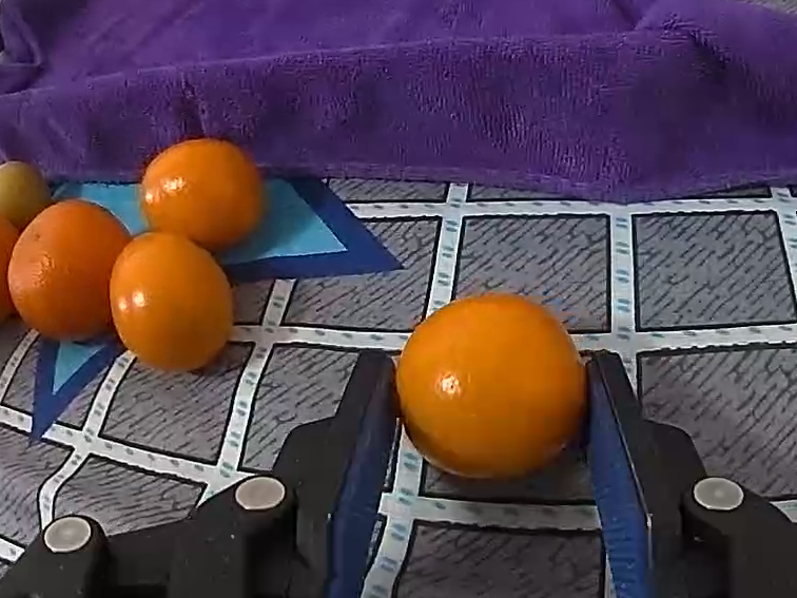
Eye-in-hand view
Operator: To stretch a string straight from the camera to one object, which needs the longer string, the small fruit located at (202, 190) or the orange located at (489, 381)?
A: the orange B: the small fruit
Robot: B
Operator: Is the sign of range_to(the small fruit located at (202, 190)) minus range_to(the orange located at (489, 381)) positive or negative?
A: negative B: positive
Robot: B
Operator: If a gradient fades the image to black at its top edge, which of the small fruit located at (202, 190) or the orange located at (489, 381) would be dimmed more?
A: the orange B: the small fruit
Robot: B
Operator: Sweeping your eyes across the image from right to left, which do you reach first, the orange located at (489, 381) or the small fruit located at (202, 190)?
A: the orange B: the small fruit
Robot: A
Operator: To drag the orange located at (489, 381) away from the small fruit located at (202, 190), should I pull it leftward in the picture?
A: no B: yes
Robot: A
